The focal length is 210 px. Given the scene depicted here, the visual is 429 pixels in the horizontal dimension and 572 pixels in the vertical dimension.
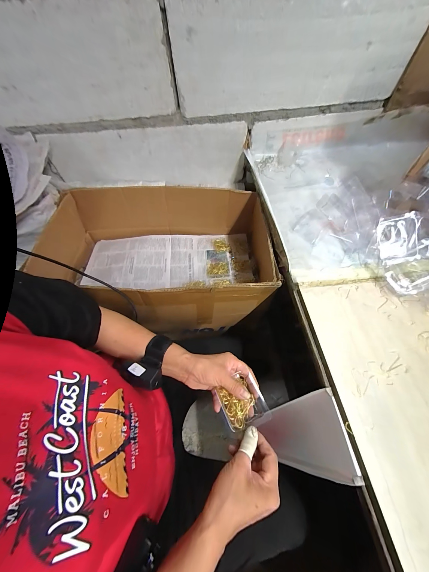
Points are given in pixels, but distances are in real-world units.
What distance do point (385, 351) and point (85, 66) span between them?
2.834 ft

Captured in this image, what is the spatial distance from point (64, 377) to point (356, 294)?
497 mm

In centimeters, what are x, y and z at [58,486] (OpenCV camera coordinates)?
(-13.8, 17.8, 18.7)

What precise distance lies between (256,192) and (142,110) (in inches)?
14.93

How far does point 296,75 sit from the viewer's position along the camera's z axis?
0.531 metres

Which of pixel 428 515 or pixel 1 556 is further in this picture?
pixel 428 515

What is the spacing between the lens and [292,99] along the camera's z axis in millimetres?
576

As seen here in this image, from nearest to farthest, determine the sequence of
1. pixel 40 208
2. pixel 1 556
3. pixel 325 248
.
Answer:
pixel 1 556, pixel 325 248, pixel 40 208

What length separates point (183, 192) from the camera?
0.649 m

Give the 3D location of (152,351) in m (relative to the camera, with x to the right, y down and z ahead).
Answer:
(-0.108, 0.114, 0.365)

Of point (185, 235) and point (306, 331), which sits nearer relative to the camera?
point (306, 331)

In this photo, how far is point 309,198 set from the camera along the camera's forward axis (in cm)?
56.4

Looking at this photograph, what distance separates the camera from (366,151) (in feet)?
2.308

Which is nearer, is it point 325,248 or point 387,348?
point 387,348

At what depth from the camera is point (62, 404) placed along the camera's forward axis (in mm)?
222

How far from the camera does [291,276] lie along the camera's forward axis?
0.454m

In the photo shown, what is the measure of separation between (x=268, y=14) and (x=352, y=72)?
260mm

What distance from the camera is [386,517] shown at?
263 millimetres

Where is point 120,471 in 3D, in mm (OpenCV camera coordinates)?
(-111, 218, 248)

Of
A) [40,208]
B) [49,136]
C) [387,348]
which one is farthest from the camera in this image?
[49,136]

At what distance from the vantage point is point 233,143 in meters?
0.642

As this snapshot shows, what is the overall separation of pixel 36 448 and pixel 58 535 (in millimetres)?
68

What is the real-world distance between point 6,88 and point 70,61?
0.185 m
